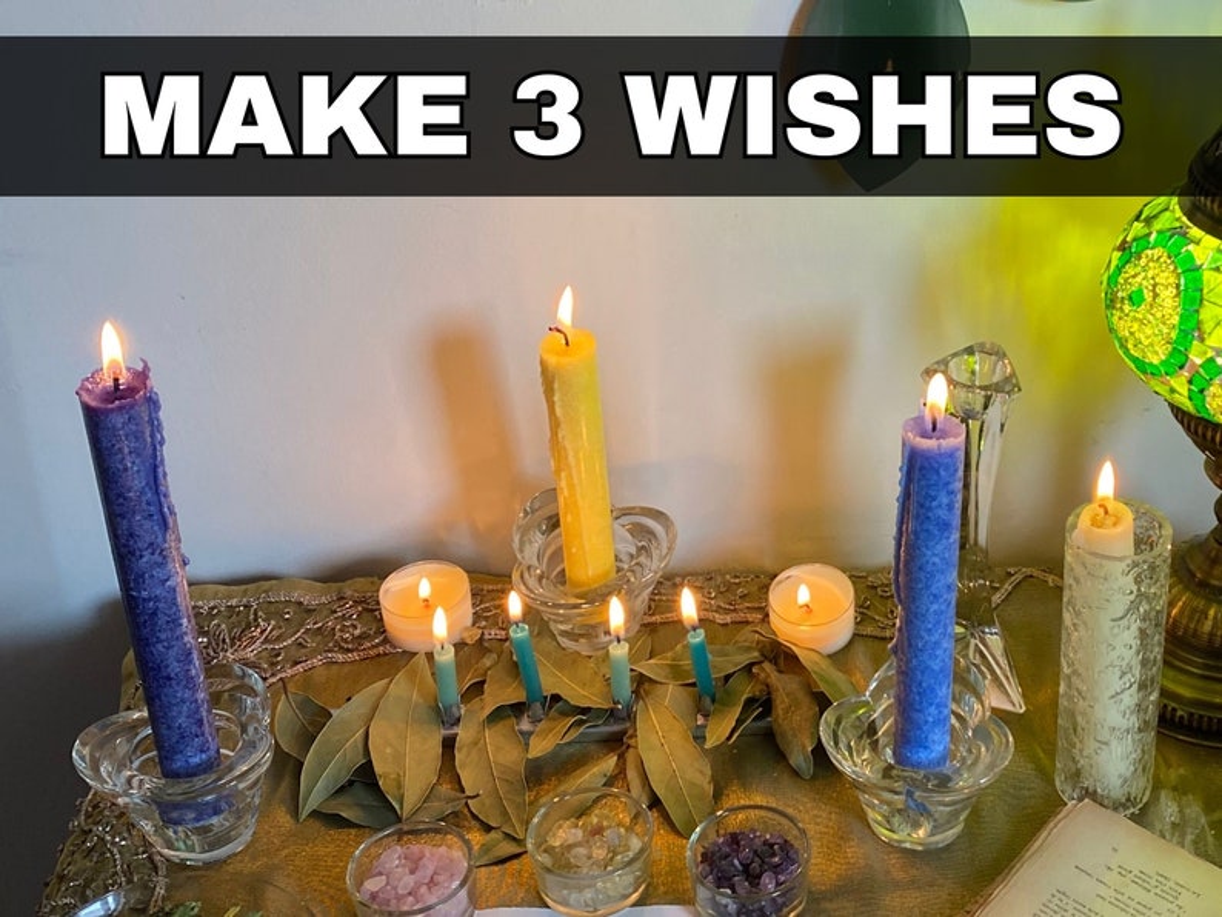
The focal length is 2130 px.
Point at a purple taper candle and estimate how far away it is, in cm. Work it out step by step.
Location: (148, 559)
Edge pixels: (108, 322), (191, 774)
Size in the image = sqrt((191 - 108)**2 + (774 - 322)**2) = 460 px
True size ~ 17.2 cm
Depth = focal length * true size / size in the image = 2130 * 17.2 / 460 = 79.6 cm
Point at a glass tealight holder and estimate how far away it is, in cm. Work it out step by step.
Location: (186, 799)
Edge pixels: (114, 800), (271, 739)
Size in the image = sqrt((271 - 114)**2 + (800 - 739)**2) = 168 px
True size ~ 6.7 cm
Depth = focal length * true size / size in the image = 2130 * 6.7 / 168 = 84.9 cm
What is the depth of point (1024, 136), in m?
0.888
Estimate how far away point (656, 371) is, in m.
0.947
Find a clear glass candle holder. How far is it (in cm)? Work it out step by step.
Location: (1111, 665)
Edge pixels: (1099, 803), (1127, 502)
Size in the image = sqrt((1127 - 1099)**2 + (803 - 502)**2) = 302 px
True size ~ 11.8 cm
Depth = focal length * true size / size in the image = 2130 * 11.8 / 302 = 83.2 cm
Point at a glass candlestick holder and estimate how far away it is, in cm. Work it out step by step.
Location: (982, 459)
Edge pixels: (973, 345), (994, 705)
Size in the image = sqrt((994 - 973)**2 + (705 - 345)**2) = 361 px
True size ~ 15.3 cm
Depth = focal length * true size / size in the image = 2130 * 15.3 / 361 = 90.3 cm
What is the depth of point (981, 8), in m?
0.862
